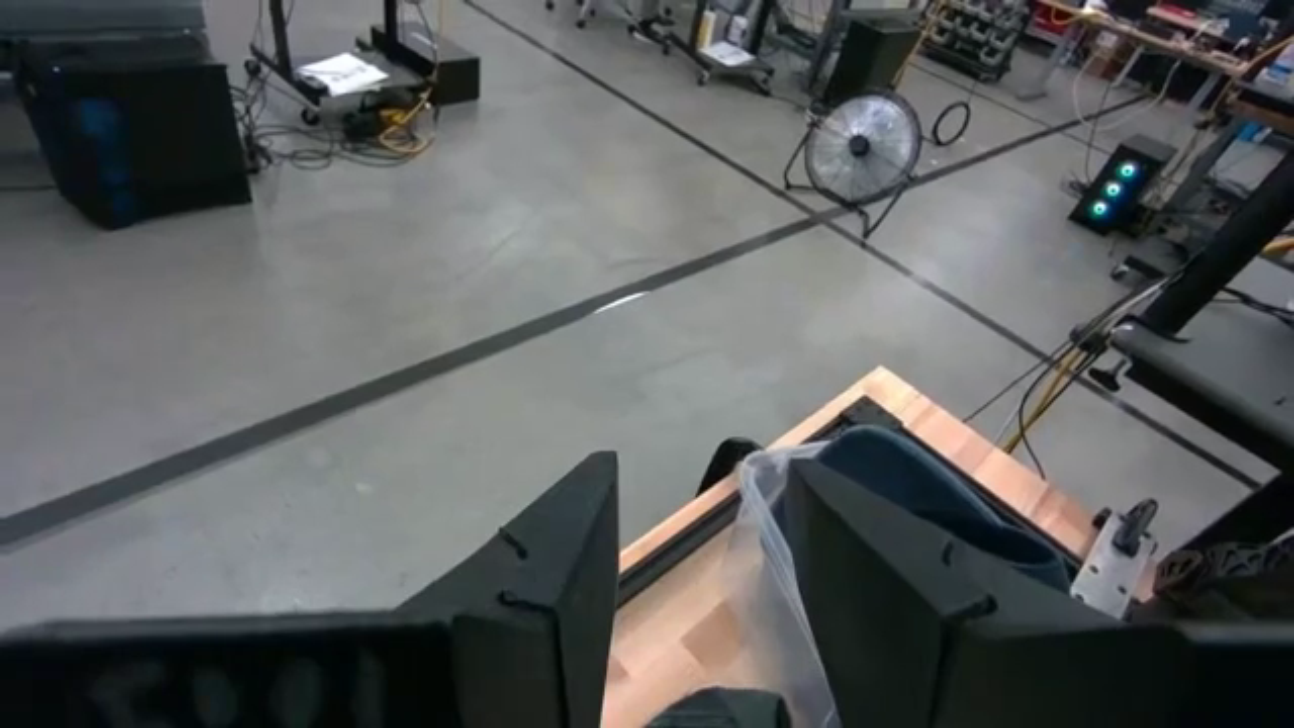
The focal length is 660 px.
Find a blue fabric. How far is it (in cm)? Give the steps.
Location: (874, 456)
Edge pixels: (840, 437), (1062, 558)
Size in the image = √((1062 - 840)² + (558 - 437)²) = 253 px
True size ≈ 19.6 cm
Distance = focal length · true size / size in the image = 660 · 19.6 / 253 = 51.1 cm
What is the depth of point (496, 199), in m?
2.870
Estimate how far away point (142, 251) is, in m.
2.152
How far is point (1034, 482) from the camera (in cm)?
81.9
